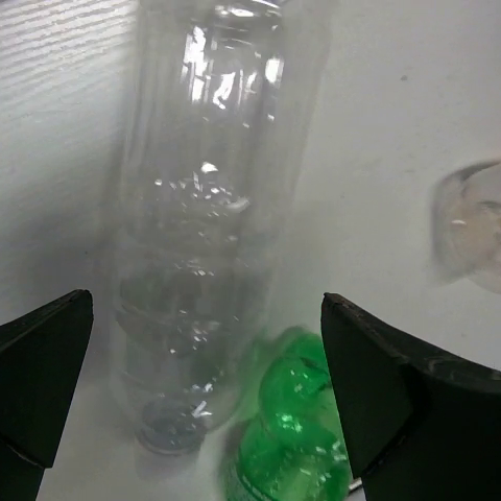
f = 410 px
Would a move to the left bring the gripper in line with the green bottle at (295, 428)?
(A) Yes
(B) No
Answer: B
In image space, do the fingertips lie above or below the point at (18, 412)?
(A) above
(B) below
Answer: A
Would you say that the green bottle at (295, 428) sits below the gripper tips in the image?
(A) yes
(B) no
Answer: A
